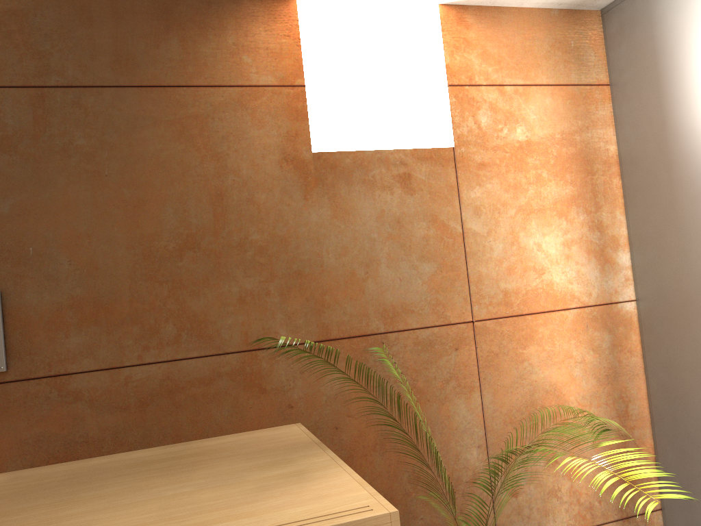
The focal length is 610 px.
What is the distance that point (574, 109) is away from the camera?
267 centimetres

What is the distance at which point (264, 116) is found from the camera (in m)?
2.27

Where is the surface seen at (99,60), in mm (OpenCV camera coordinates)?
(-874, -704, 2114)

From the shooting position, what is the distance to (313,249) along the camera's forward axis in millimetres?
2286

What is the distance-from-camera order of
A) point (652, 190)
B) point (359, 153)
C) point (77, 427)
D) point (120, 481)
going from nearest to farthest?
point (120, 481), point (77, 427), point (359, 153), point (652, 190)

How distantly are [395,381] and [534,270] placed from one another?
77cm

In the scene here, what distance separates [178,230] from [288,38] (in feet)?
2.77

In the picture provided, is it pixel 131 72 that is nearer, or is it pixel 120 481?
pixel 120 481

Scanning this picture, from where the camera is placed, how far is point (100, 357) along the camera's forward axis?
6.72ft

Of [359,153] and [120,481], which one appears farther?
[359,153]

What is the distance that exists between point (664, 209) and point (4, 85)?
2512 mm

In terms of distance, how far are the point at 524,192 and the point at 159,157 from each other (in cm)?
147

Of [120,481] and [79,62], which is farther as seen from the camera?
[79,62]

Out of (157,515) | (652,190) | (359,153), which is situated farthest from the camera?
(652,190)

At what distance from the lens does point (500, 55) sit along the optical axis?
258cm

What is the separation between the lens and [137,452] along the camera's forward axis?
203cm

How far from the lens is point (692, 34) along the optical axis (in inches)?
90.2

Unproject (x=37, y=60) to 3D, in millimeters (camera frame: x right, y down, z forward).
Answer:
(-1060, -685, 2055)

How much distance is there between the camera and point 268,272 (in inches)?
87.9

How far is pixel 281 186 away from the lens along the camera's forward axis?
89.2 inches

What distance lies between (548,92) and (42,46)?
1989 millimetres

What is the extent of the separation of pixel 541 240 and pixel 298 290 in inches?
41.9

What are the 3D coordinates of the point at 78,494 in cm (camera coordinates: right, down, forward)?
(-73, 62, 163)
